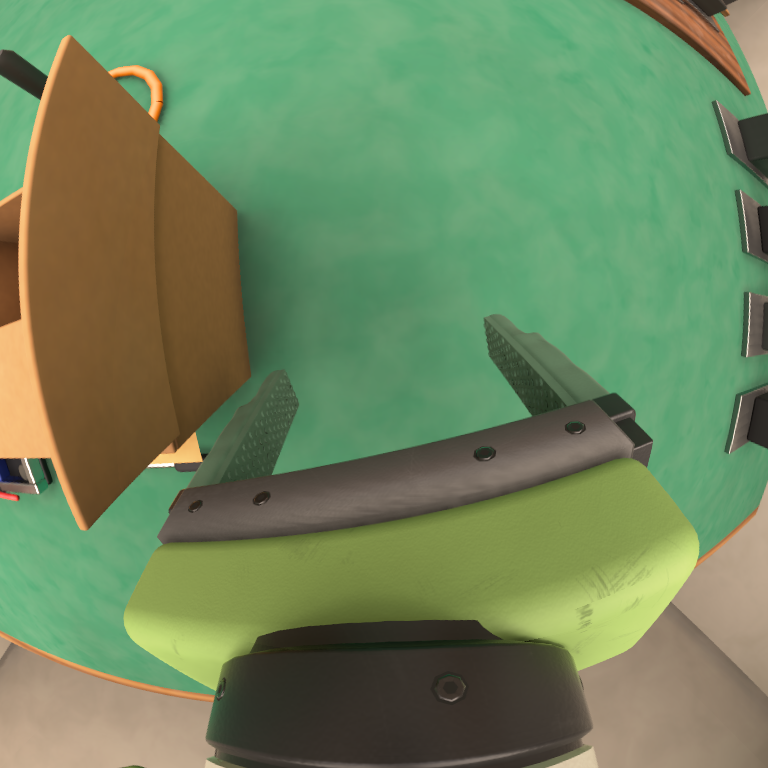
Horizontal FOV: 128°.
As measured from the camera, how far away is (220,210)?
0.168 m

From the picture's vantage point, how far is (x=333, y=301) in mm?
230

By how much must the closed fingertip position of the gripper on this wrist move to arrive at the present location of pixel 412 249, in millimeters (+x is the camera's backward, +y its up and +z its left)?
(-45, 83, -18)

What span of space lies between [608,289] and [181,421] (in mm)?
333

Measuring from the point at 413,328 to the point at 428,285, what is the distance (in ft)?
0.108

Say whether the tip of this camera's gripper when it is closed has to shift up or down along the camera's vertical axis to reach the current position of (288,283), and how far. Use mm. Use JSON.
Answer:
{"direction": "up", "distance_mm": 57}

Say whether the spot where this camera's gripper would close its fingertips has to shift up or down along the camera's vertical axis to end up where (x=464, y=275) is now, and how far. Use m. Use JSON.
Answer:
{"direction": "up", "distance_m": 0.068}

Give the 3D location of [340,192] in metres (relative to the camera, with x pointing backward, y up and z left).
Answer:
(-0.213, 0.133, 0.030)

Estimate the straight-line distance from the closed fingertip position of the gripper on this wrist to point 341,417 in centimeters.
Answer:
8.1

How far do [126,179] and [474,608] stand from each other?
0.128 metres

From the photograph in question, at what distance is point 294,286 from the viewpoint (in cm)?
22.4

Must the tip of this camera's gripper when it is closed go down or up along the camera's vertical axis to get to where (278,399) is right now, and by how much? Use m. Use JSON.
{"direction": "down", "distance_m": 0.020}

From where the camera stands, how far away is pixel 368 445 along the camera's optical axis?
0.846 feet

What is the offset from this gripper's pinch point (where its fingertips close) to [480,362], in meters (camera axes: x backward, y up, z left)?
(-0.071, 0.005, -0.072)

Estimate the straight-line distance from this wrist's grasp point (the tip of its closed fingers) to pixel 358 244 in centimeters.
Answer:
9.5

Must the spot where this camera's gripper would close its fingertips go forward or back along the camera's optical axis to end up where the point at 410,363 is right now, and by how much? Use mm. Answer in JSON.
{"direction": "forward", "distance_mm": 63}

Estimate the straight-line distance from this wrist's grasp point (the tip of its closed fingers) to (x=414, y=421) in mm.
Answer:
87

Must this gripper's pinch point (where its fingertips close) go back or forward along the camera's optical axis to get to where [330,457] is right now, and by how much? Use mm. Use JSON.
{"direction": "forward", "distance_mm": 70}

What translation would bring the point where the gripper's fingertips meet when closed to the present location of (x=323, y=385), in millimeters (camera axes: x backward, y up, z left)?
(-57, -13, 45)

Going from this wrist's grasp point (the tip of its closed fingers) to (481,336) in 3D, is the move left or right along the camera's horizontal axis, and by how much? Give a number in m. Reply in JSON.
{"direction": "right", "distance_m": 0.072}
